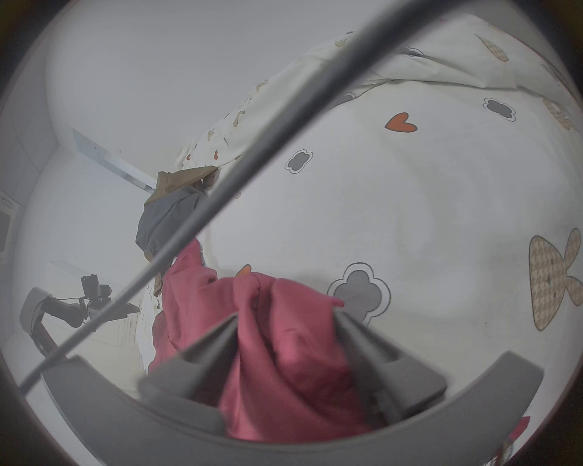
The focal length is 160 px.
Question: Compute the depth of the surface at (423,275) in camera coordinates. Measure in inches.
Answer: Around 3.2 inches.

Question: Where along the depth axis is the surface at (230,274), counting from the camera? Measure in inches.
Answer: Roughly 8.3 inches.

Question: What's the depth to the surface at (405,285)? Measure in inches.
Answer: It's 3.4 inches away.

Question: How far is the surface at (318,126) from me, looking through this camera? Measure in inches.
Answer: I'd estimate 9.2 inches.

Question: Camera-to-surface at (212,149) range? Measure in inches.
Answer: The surface at (212,149) sits about 24.8 inches away.

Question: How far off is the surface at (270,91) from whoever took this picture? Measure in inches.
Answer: Roughly 10.8 inches.

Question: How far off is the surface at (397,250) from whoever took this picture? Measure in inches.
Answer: About 3.9 inches from the camera.

